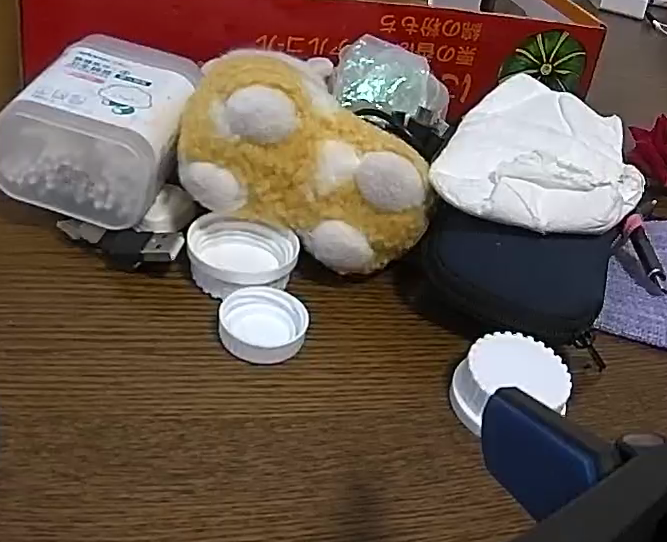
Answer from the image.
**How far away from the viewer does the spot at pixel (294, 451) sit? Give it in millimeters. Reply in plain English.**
From the lens, the spot at pixel (294, 451) is about 220 millimetres away.

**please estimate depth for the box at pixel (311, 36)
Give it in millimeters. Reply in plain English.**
The box at pixel (311, 36) is at a depth of 362 millimetres.

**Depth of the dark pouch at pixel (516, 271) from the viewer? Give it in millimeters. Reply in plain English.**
The dark pouch at pixel (516, 271) has a depth from the camera of 260 millimetres.

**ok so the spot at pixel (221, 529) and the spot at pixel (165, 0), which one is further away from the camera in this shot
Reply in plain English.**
Between the spot at pixel (221, 529) and the spot at pixel (165, 0), the one lying at greater depth is the spot at pixel (165, 0).

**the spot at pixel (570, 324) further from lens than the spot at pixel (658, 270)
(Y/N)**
N.

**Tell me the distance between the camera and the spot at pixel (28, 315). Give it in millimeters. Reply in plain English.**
From the look of it, the spot at pixel (28, 315) is 245 millimetres from the camera.

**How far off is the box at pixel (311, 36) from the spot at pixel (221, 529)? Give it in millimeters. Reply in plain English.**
The 3D distance between the spot at pixel (221, 529) and the box at pixel (311, 36) comes to 254 millimetres.

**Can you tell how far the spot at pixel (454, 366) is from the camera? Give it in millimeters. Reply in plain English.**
The camera sees the spot at pixel (454, 366) at a depth of 262 millimetres.

